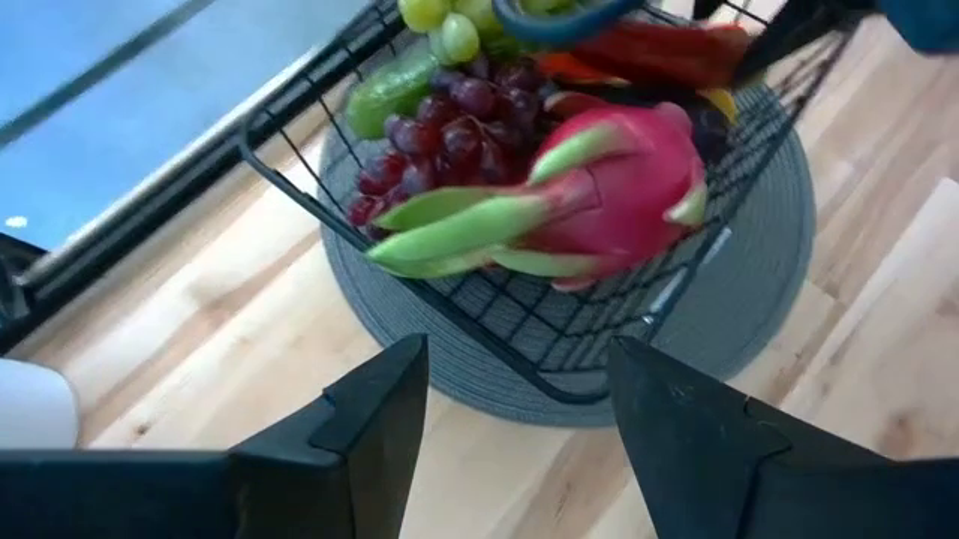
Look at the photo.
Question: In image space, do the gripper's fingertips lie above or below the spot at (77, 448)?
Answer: above

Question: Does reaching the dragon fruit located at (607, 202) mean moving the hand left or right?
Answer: right

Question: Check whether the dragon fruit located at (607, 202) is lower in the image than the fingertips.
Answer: no

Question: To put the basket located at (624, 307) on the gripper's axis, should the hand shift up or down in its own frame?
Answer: down

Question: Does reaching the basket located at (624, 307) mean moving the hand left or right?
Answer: right

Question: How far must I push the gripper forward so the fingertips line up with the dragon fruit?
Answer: 4.6 inches

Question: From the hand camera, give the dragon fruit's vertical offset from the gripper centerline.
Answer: up: 0.5 inches

